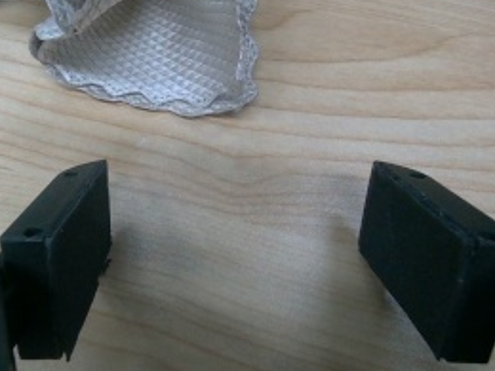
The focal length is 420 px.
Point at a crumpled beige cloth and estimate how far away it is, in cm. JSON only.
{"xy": [160, 25], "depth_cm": 12.8}
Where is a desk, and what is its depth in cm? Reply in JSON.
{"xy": [402, 59], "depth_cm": 13.7}
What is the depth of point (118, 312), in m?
0.10
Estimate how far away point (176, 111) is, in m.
0.13
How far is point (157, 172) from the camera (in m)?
0.12
